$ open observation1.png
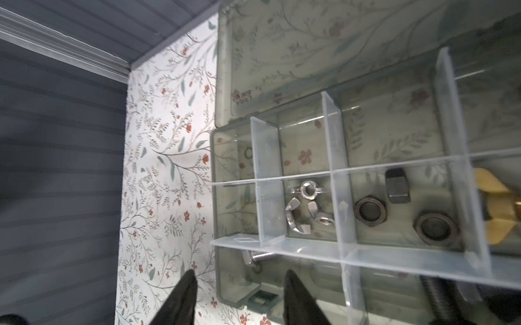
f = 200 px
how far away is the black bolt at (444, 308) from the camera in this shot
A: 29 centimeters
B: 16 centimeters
B
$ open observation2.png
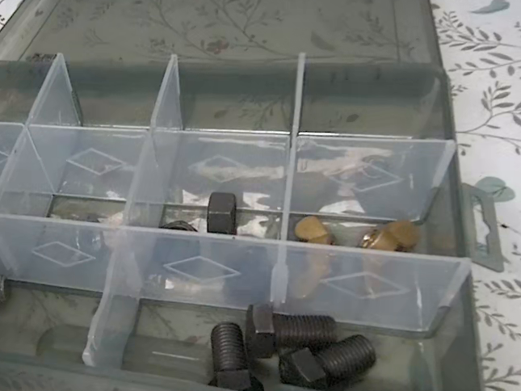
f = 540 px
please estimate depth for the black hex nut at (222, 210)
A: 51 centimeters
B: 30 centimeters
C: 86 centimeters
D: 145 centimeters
B
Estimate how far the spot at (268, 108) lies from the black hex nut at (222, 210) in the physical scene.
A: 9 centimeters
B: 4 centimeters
A
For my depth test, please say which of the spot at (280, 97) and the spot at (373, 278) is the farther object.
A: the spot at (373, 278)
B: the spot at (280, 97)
B
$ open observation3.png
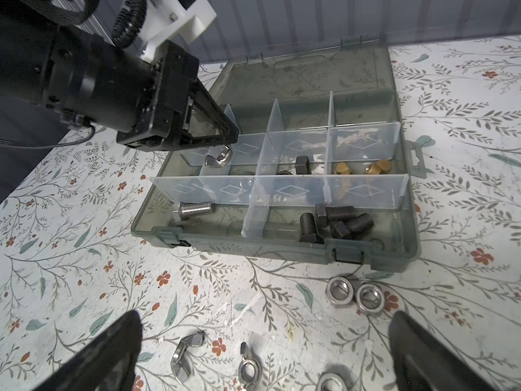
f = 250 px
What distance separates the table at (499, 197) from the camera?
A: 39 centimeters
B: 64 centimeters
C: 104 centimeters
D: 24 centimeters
D
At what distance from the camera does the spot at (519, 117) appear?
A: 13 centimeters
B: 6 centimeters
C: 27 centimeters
C
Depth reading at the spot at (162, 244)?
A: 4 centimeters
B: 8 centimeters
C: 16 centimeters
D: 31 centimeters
D
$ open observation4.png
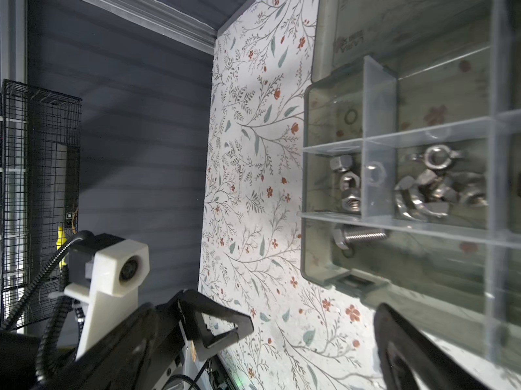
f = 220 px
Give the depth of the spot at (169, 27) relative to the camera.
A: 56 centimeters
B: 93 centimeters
A
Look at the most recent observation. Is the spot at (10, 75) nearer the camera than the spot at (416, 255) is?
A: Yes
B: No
B
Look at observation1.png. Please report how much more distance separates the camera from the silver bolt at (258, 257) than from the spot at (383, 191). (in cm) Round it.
5 centimeters
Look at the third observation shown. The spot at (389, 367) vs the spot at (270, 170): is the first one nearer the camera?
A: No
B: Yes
B
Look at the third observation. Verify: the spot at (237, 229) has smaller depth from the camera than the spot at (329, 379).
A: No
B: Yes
A
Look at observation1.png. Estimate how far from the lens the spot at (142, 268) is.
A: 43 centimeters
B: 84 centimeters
A
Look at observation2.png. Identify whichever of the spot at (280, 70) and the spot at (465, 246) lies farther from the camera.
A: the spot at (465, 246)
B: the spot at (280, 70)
B
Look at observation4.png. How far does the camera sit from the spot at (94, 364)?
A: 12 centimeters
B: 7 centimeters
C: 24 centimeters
B
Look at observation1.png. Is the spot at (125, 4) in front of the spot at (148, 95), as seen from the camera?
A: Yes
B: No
A
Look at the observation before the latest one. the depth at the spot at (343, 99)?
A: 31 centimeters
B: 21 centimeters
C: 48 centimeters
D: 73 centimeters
A
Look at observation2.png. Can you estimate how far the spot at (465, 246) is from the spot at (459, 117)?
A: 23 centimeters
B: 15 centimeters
B
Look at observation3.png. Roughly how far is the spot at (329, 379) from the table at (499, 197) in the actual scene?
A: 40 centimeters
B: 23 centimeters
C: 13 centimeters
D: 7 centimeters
B
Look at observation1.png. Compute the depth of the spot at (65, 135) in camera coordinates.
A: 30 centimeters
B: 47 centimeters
B
